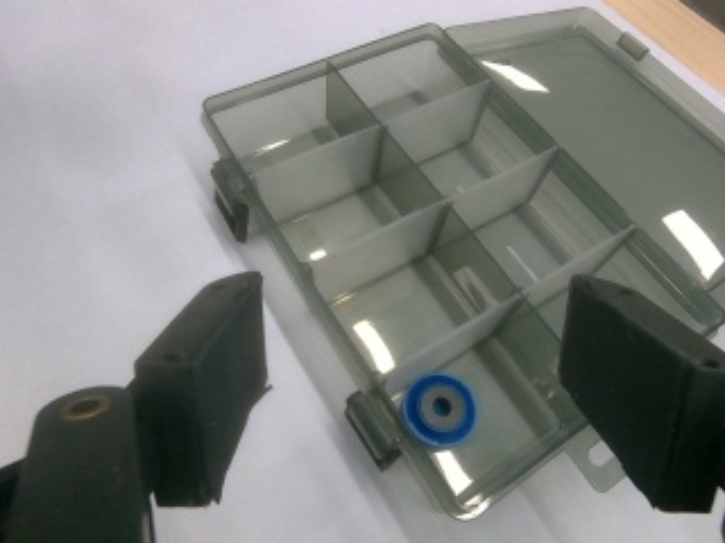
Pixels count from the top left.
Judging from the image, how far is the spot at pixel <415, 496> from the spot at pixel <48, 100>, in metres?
0.273 m or so.

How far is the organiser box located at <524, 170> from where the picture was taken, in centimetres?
Its depth is about 21.9 cm.

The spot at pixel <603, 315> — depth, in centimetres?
Looks like 8.5 cm.

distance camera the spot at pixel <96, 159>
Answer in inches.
Roughly 9.9 in.

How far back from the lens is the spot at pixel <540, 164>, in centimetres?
The camera is 22.3 cm from the spot at pixel <540, 164>.

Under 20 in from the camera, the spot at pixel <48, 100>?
Yes.

